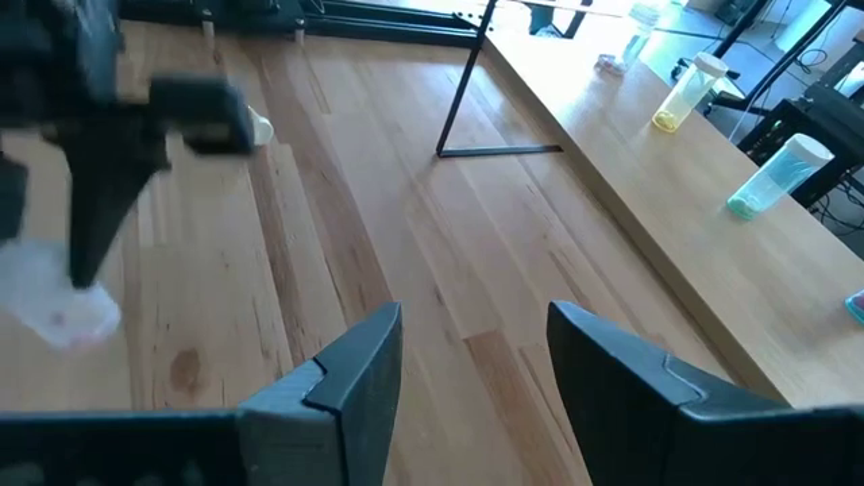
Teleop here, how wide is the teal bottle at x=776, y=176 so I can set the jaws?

26 mm

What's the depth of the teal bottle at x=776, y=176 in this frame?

299 mm

